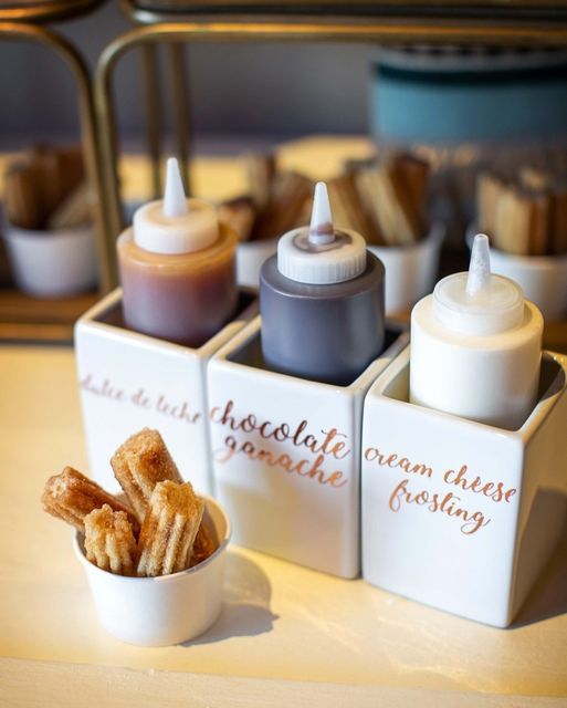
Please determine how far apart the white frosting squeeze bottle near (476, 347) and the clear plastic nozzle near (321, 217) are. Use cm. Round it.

11

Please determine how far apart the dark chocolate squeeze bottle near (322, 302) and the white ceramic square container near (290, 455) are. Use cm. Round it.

9

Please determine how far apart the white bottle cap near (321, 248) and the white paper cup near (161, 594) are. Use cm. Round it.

19

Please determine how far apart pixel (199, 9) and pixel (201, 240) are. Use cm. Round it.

15

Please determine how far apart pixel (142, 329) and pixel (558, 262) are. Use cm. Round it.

28

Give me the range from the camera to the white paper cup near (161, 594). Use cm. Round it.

81

